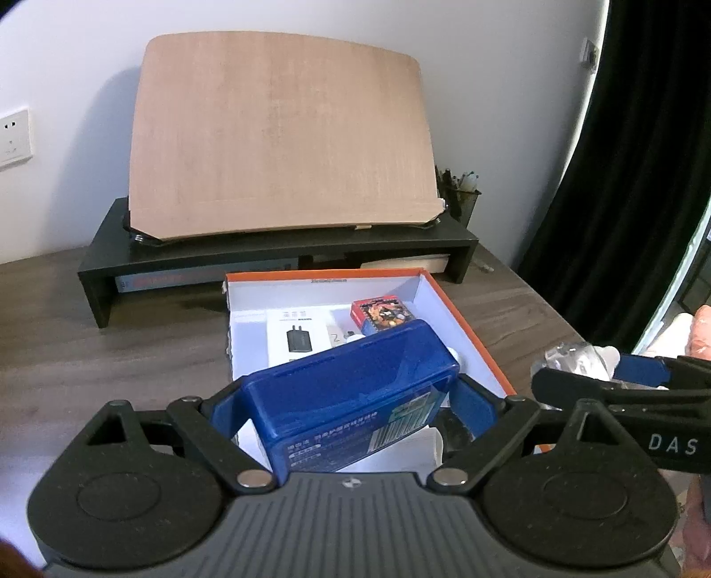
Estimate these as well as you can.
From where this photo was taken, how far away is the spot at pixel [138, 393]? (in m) 0.244 metres.
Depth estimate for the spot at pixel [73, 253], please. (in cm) 37.6 centimetres.
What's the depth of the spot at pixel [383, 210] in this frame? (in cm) 38.7 centimetres.
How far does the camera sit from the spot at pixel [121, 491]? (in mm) 47 millimetres.
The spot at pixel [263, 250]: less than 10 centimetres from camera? No.
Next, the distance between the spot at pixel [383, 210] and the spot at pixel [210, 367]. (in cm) 26.1 centimetres.
